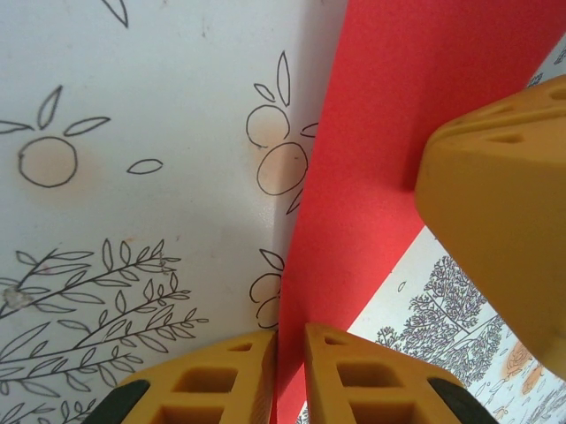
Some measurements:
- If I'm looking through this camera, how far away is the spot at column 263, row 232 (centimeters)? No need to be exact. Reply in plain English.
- Depth: 8 cm.
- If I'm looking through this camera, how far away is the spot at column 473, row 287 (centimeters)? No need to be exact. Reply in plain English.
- Depth: 13 cm.
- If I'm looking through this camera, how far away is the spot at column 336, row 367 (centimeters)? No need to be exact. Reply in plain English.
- Depth: 7 cm.
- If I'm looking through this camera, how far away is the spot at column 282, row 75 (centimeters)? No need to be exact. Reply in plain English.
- Depth: 7 cm.
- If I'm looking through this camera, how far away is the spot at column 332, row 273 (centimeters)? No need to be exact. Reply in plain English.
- Depth: 9 cm.
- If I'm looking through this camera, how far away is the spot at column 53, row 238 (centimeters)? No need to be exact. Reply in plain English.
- Depth: 6 cm.
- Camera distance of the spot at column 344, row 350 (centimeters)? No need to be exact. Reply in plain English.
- Estimated at 7 cm.
